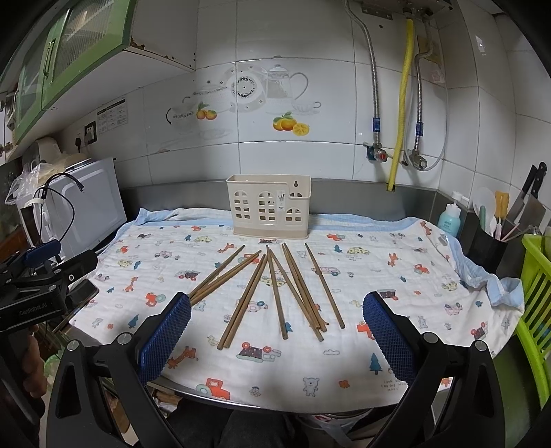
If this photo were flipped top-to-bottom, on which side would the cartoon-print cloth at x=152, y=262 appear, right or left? left
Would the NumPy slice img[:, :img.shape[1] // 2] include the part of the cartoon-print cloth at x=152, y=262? yes
